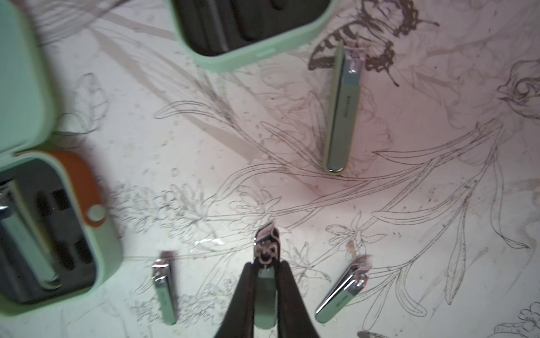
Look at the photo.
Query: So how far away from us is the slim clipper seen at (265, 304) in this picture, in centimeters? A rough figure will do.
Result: 9 cm from the camera.
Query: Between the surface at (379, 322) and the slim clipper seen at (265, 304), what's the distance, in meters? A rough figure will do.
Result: It's about 0.13 m.
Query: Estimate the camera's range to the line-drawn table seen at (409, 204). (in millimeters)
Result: Around 146 mm.
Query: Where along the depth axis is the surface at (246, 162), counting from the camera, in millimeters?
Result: The camera is 148 mm from the surface at (246, 162).
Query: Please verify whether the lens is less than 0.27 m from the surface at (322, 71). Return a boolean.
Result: True
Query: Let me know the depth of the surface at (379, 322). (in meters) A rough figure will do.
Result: Maybe 0.16 m.
